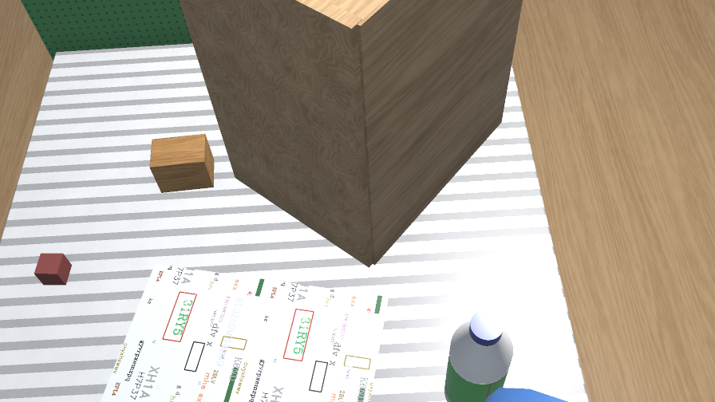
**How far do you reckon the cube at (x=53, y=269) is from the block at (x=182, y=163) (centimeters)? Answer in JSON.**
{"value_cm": 20.2}

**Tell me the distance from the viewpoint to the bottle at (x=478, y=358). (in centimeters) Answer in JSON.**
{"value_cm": 66.5}

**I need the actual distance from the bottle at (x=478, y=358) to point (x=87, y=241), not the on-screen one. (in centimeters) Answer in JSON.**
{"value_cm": 53.8}

